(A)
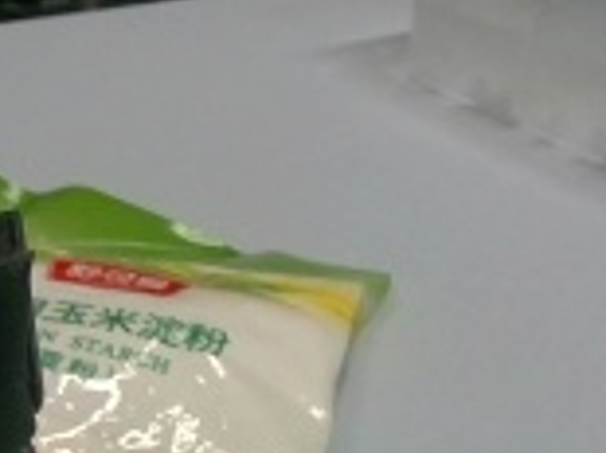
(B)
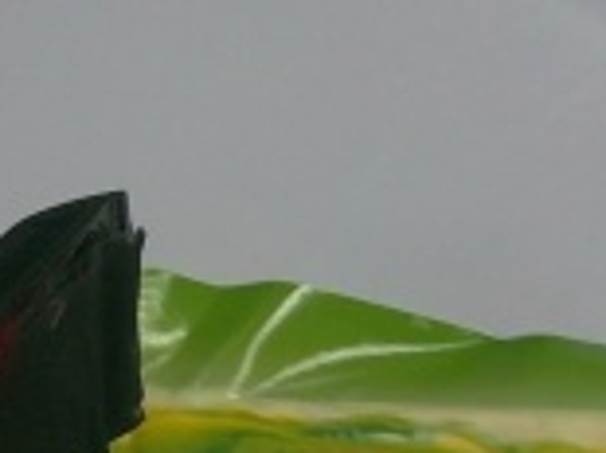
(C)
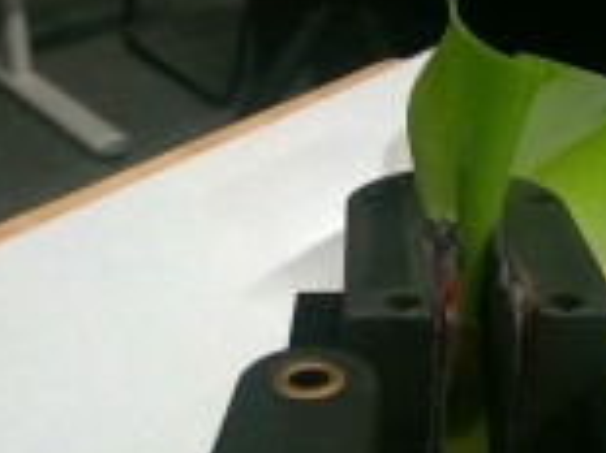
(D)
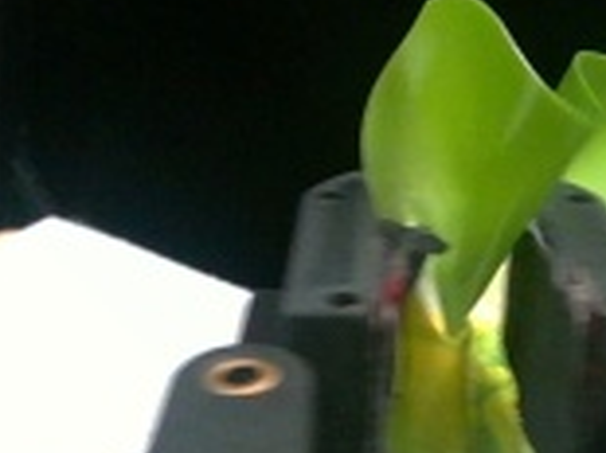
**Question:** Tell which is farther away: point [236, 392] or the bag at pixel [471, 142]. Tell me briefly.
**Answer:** Probably the bag at pixel [471, 142].

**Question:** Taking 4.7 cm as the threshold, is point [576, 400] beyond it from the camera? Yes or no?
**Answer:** yes

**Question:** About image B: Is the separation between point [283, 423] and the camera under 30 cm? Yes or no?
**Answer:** yes

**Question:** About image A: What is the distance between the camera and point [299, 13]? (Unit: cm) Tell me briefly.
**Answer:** Approximately 58.0 cm.

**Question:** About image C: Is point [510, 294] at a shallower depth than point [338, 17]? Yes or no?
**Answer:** yes

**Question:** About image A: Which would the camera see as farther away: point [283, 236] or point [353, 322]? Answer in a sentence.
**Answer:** Point [283, 236] is the farther one.

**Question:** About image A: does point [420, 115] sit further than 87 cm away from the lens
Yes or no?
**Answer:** no

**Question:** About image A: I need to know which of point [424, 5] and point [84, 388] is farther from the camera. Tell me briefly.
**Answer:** Point [424, 5].

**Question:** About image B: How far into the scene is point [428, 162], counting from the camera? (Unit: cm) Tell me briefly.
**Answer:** 28.4 cm, roughly.

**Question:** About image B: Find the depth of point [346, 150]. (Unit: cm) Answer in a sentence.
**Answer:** That's 28.7 cm.

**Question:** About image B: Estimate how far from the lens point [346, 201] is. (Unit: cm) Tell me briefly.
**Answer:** Roughly 27.2 cm from the viewpoint.

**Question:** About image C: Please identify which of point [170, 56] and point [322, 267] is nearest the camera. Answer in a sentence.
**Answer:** It's point [322, 267].

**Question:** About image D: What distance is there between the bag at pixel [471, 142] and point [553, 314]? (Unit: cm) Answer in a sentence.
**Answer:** I'd say 2.2 cm.

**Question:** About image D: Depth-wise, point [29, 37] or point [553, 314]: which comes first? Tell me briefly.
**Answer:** point [553, 314]

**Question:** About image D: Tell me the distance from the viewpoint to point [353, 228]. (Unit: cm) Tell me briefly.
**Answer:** 9.5 cm or so.

